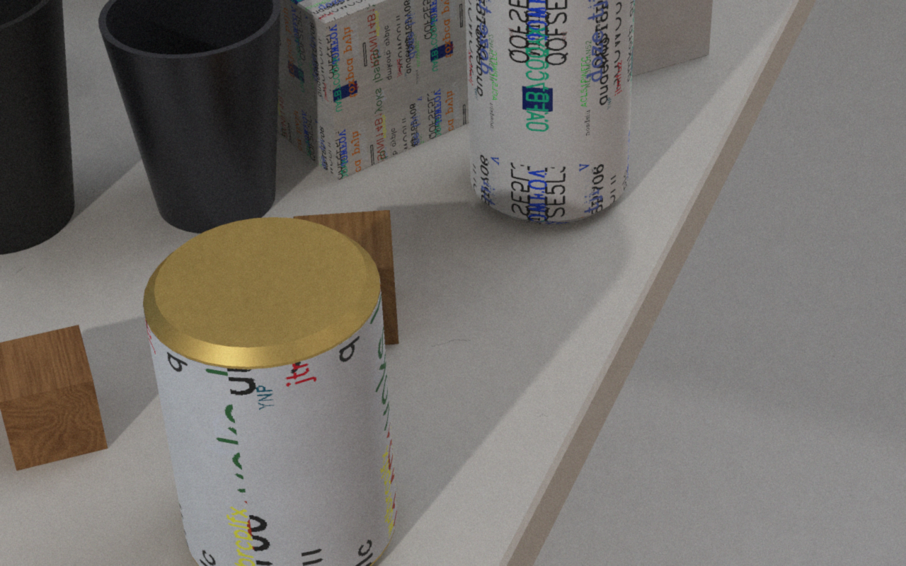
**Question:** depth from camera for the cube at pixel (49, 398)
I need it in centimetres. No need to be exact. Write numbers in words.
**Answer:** sixty-one centimetres

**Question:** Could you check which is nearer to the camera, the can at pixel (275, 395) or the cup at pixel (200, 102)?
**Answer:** the can

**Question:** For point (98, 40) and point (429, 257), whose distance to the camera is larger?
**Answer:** point (98, 40)

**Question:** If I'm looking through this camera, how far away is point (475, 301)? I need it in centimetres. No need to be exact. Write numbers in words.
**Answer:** sixty-nine centimetres

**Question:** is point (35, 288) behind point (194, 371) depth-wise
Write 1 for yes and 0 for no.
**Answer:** 1

